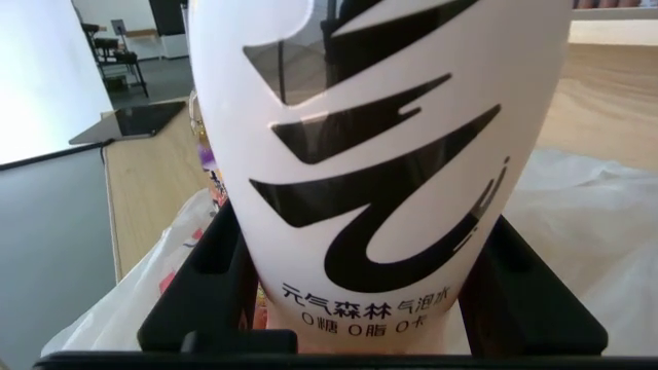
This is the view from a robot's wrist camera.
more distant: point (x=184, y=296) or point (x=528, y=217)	point (x=528, y=217)
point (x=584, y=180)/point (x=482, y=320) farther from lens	point (x=584, y=180)
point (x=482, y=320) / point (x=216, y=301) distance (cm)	6.5
